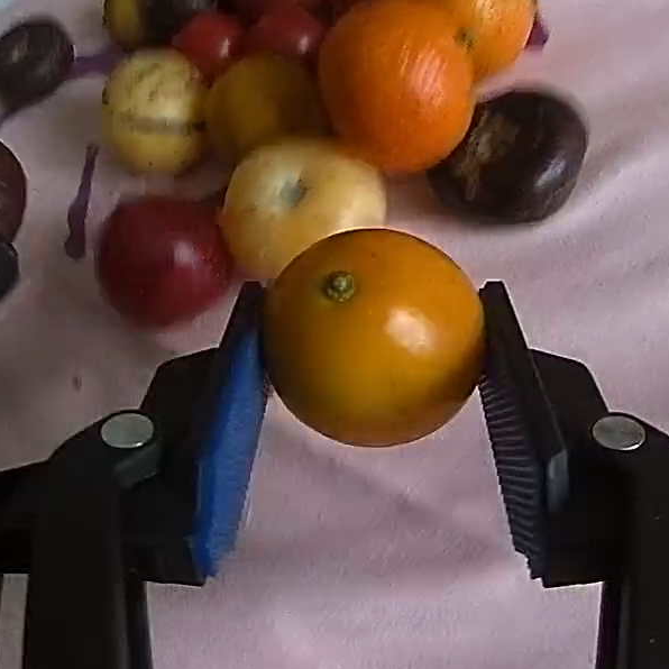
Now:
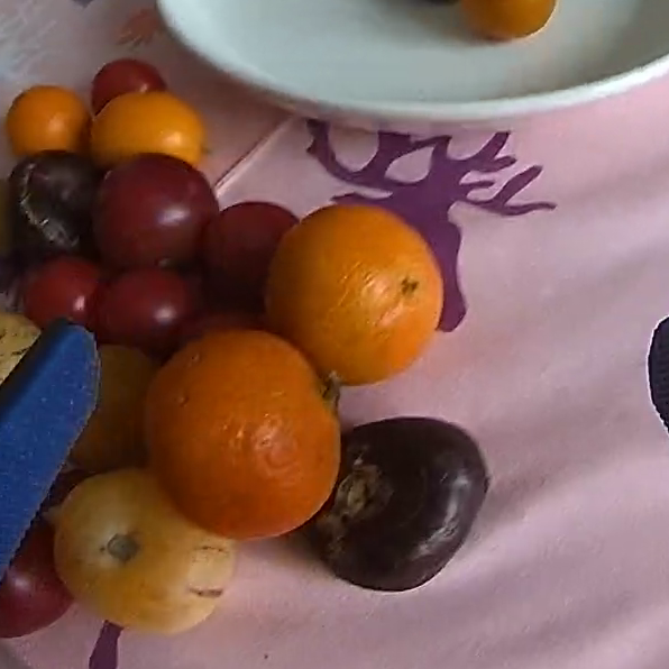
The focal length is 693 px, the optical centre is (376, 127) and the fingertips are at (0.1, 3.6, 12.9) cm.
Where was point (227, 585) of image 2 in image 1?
[384, 221]
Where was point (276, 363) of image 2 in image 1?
[426, 13]
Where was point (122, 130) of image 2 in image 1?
out of view
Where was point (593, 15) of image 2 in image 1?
out of view
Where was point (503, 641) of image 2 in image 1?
[620, 269]
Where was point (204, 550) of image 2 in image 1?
[365, 186]
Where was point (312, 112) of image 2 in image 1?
out of view
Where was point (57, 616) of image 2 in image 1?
[221, 290]
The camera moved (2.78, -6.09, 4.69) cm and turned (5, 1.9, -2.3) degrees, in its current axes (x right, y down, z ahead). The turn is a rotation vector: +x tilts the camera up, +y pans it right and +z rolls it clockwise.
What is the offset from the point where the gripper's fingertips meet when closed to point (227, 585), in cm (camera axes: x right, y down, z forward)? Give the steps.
Match in image 1: (384, 221)
Lens distortion: too large to triangulate
Depth ≈ 12.7 cm
Right of the camera ≈ -3.3 cm
Down from the camera ≈ 10.2 cm
Offset = (right, down, depth) - fingertips = (-3.3, 10.2, 12.7) - (0.1, 3.6, 12.9) = (-3.4, 6.6, -0.2) cm
Between the fingers? no
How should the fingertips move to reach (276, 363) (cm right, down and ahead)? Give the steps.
Match in image 1: (426, 13)
Lens distortion: small
Corrected for the turn = (426, 13) rotated by (-5, -1.9, 2.3) degrees = (406, 76)
Shift in y = 76 - 363 = -287 px
Pixels from centre = 76 - 127 = -51 px
Depth = (focal length × move down - pixels from centre × move ahead) / shift = (693 × (-6.09) - (-51) × 4.69) / (-287) = (-4220.37 - (-239.19)) / (-287) = -3981.18 / (-287) = 13.9 cm
Right of the camera ≈ -2.1 cm
Down from the camera ≈ 5.0 cm
Offset = (right, down, depth) - fingertips = (-2.1, 5.0, 13.9) - (0.1, 3.6, 12.9) = (-2.2, 1.4, 1.0) cm
Between the fingers? maybe
